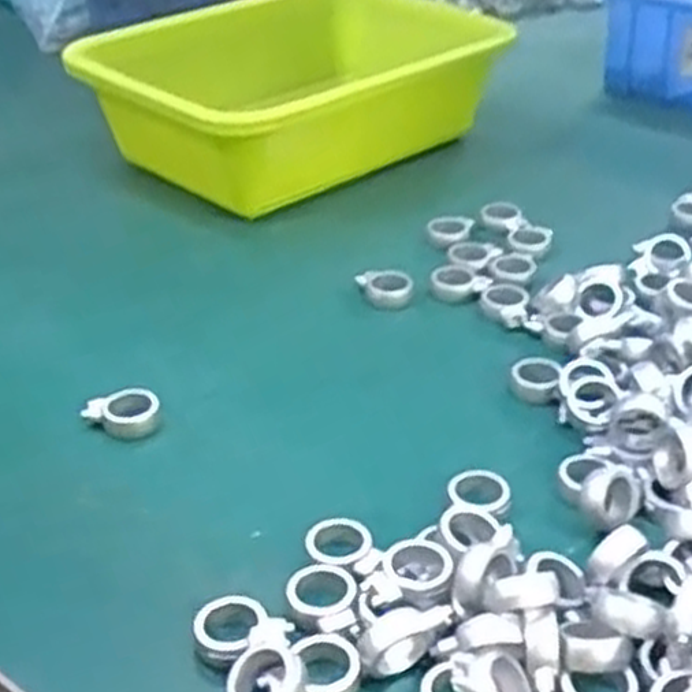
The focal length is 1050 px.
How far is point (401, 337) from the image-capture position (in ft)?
1.821

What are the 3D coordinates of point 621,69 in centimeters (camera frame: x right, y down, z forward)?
(22.4, -22.4, 85.8)

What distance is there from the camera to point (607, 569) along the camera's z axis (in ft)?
1.215

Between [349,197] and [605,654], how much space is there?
41.6 centimetres

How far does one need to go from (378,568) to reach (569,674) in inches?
3.17

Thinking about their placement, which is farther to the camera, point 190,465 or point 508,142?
point 508,142

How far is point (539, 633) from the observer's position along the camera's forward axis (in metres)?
0.345

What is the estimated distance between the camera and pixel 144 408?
0.481 metres

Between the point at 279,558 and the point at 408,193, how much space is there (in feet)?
1.162

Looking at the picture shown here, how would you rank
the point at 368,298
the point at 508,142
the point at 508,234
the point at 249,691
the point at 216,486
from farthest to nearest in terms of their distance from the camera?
the point at 508,142 > the point at 508,234 > the point at 368,298 > the point at 216,486 > the point at 249,691

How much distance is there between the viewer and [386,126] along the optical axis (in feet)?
2.232

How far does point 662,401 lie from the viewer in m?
0.448

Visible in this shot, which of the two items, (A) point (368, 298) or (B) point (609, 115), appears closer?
(A) point (368, 298)

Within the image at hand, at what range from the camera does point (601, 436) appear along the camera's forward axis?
0.457 metres

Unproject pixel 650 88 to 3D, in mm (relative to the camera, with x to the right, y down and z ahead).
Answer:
(242, -204, 838)

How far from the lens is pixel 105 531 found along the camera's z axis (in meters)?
0.414

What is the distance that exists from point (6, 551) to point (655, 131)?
0.583 metres

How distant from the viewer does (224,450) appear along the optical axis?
0.465 m

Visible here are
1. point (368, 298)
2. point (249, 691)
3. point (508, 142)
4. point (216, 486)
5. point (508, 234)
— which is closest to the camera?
point (249, 691)

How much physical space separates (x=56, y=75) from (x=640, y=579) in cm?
63.1

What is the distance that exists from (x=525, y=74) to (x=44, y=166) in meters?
0.415

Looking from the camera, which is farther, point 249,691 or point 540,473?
point 540,473

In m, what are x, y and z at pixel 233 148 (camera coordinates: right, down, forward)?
(-0.065, -0.114, 0.620)
